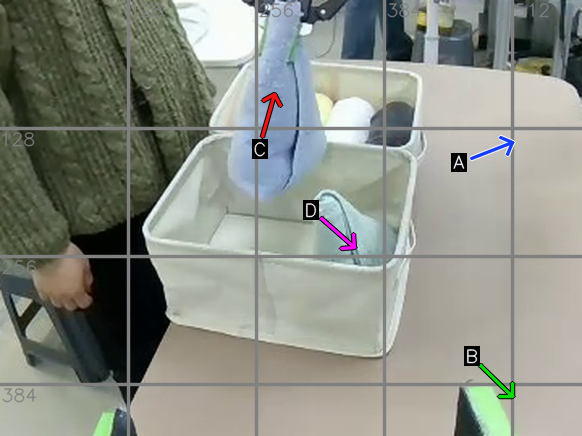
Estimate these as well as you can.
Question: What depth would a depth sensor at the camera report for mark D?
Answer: ~0.593 metres

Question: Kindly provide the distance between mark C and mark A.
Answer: ~0.600 metres

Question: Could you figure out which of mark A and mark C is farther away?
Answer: mark A

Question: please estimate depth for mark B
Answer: ~0.593 metres

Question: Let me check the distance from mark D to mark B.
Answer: ~0.242 metres

